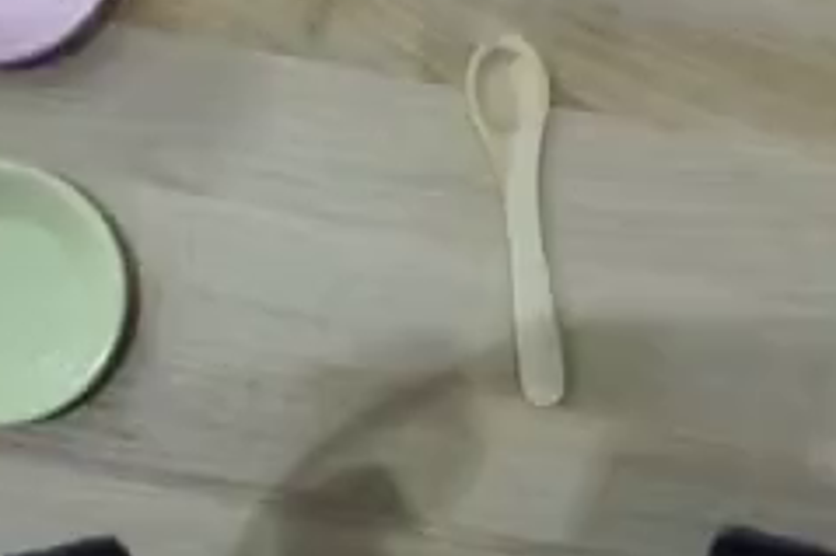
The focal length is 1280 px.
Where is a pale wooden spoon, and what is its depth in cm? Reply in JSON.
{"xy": [522, 211], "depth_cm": 38.3}
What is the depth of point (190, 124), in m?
0.39
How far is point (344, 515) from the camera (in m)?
0.39
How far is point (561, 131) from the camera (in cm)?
38.6
